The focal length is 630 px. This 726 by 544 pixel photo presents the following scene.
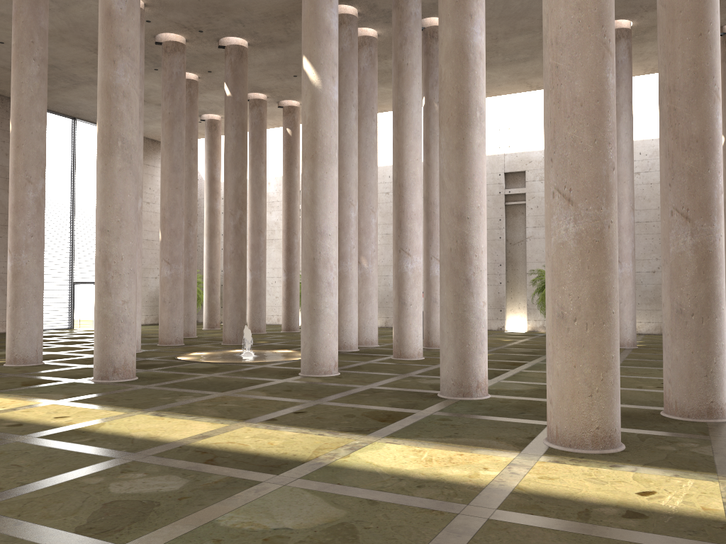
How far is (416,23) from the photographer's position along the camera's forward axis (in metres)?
16.8

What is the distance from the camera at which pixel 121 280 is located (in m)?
12.4

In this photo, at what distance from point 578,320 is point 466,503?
267cm

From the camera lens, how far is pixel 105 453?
6.78 metres

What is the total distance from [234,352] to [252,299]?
888cm

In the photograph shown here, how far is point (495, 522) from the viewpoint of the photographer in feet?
15.5

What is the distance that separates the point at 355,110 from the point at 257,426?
1316 cm

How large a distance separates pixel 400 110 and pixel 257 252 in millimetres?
12511

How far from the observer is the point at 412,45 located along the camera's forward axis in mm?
16711

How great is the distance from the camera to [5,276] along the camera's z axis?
27746 millimetres

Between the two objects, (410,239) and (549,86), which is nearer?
(549,86)

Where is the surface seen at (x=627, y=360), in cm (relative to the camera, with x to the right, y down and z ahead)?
(685, 229, 1630)

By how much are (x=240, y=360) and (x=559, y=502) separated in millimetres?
12173

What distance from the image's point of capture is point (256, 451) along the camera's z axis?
686cm

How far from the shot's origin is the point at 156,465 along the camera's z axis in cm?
630

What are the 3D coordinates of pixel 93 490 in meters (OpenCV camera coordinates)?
(-2.36, 1.92, 5.51)

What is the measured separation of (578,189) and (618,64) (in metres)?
15.6

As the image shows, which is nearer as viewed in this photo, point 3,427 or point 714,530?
point 714,530

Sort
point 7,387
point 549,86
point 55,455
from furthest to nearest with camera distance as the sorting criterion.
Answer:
1. point 7,387
2. point 549,86
3. point 55,455

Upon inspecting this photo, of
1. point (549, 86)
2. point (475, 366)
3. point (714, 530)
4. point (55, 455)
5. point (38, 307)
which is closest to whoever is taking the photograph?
point (714, 530)

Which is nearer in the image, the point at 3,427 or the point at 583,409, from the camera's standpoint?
the point at 583,409

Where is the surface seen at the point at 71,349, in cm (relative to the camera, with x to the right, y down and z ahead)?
(-903, 241, 1950)

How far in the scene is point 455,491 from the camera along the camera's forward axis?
5.48m
